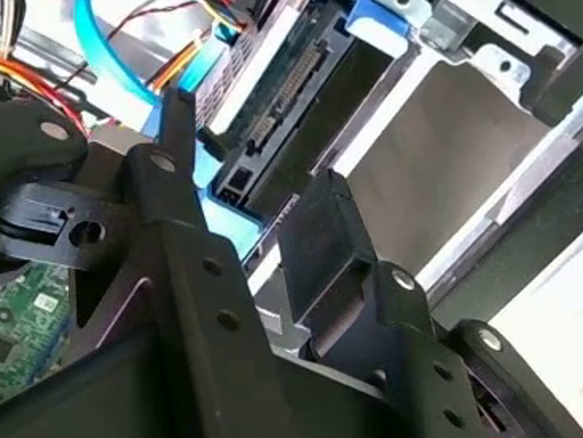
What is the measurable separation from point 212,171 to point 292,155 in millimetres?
25

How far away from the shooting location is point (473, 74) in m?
0.275

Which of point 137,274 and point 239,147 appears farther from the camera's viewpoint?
point 239,147

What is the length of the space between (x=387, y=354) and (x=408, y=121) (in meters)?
0.222

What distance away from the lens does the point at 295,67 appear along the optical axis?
186 millimetres

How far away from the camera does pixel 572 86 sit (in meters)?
0.176

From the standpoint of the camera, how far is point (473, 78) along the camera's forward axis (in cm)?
27.3

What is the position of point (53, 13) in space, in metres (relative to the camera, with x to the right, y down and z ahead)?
(-0.123, -0.107, 0.310)

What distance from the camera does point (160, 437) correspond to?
0.227 feet

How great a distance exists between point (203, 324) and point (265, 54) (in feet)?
0.404

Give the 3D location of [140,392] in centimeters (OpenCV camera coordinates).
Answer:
(-1.8, 2.1, 7.3)

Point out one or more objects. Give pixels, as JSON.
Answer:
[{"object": "light blue cable", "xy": [86, 13]}]

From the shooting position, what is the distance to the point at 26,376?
16.50 inches

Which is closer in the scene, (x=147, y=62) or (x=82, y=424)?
(x=82, y=424)

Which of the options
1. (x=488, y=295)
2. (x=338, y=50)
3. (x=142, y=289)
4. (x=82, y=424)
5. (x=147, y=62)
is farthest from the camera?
(x=147, y=62)

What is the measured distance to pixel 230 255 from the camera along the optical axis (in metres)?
0.094

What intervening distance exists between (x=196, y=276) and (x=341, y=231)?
0.176ft

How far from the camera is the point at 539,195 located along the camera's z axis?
19.1 cm
